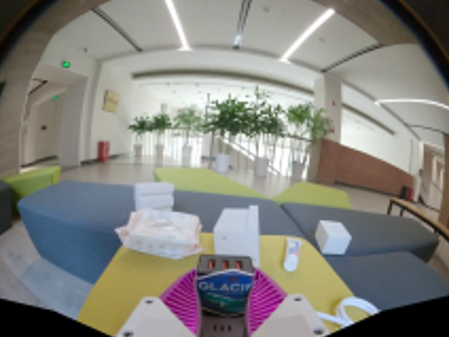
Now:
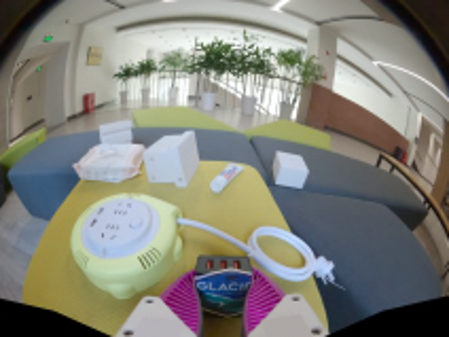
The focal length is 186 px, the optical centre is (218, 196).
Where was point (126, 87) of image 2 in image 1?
[140, 141]
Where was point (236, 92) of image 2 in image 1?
[248, 153]
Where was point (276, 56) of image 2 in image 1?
[286, 113]
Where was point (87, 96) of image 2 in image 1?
[102, 143]
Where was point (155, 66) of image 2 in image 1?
[170, 122]
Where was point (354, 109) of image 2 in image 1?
[361, 158]
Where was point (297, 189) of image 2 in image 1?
[341, 255]
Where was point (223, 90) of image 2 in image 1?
[236, 151]
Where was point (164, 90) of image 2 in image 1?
[177, 148]
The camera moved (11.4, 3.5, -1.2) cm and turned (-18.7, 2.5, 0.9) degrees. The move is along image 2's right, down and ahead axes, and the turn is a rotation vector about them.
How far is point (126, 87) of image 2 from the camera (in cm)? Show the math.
Same point in image 1: (140, 141)
Lens distortion: too large to triangulate
Depth by eye ≈ 477.9 cm
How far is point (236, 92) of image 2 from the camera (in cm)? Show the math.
Same point in image 1: (248, 153)
Lens distortion: too large to triangulate
Depth by eye ≈ 412.0 cm
